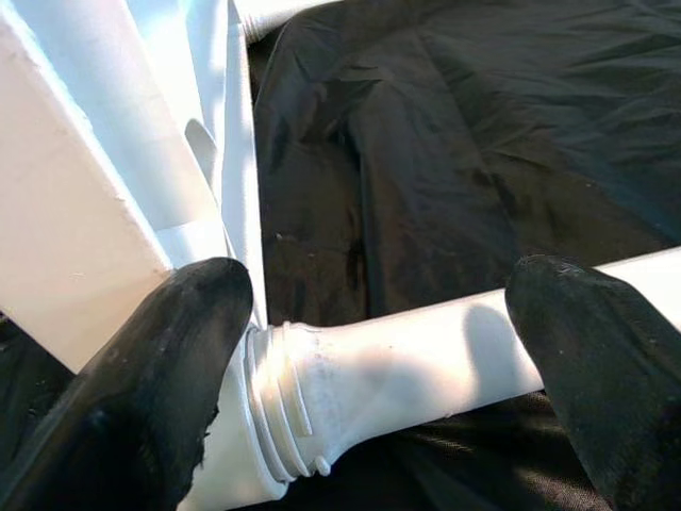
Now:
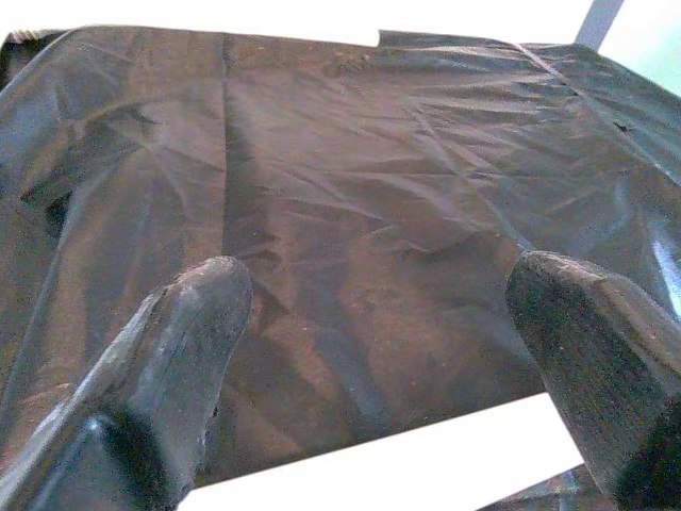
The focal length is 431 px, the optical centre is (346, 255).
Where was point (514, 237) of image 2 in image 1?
out of view
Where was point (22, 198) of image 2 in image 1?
[305, 137]
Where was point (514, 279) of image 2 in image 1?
on the gripper
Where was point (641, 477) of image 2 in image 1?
on the gripper
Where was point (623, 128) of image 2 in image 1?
out of view
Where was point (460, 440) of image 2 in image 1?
out of view
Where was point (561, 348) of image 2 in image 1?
on the gripper
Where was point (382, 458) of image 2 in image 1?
out of view
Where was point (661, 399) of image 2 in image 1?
on the gripper
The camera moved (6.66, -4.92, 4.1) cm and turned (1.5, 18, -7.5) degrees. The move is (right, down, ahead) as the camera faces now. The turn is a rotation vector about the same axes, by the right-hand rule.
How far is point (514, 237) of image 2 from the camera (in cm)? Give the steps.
In image 1: out of view, so can't triangulate
Depth ~ 25.1 cm
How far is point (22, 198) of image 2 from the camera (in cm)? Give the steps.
In image 1: (305, 137)
Lens distortion: small
With the camera's turn undone = (305, 137) rotated by (-1.5, -18, 7.5) degrees = (177, 126)
Parallax in x = 177 - 22 = 155 px
Pixels from centre = 177 - 346 = -169 px
Depth = (focal length * move right - pixels from centre * move ahead) / parallax = (431 * 6.66 - (-169) * 4.1) / 155 = (2870.46 - (-692.9)) / 155 = 3563.36 / 155 = 23.0 cm
